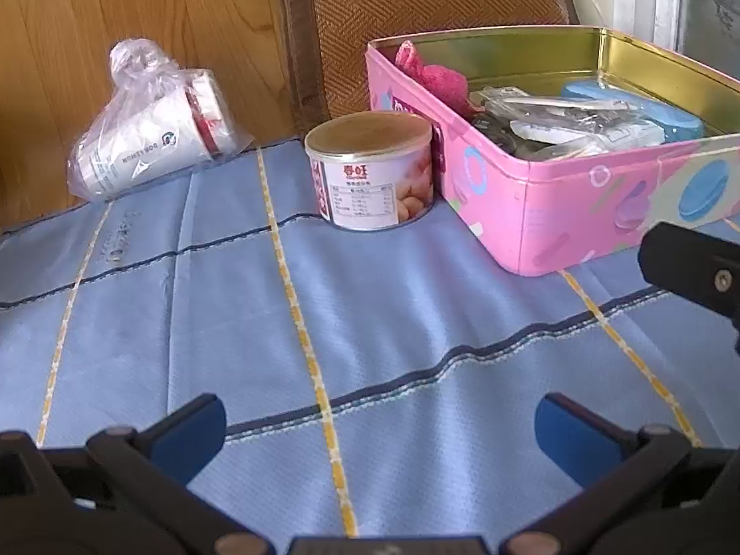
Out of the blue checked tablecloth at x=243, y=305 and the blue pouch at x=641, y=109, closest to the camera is the blue checked tablecloth.
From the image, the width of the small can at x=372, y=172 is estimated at 8 cm.
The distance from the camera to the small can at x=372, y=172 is 29 cm.
